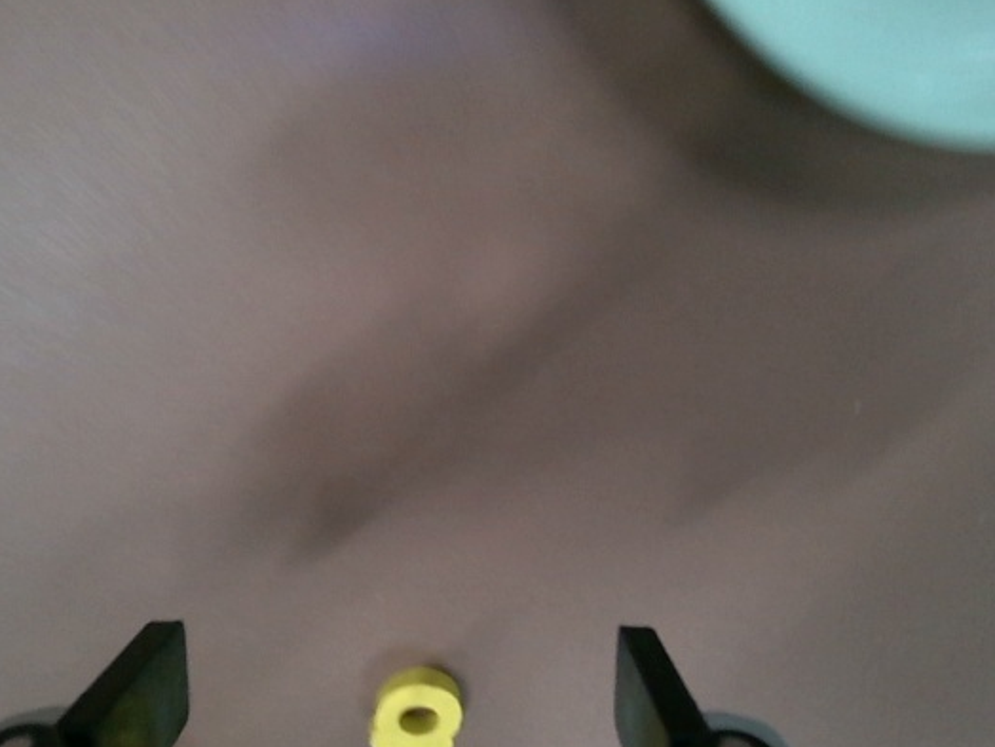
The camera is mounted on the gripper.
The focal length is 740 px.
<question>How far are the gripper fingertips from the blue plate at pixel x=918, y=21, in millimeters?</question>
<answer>179 millimeters from the fingertips.</answer>
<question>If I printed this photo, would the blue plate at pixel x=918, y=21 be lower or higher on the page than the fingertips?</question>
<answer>The blue plate at pixel x=918, y=21 is higher in the photo.</answer>
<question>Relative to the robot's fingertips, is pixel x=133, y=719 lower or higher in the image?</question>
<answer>In the image, pixel x=133, y=719 appears lower than the robot's fingertips.</answer>
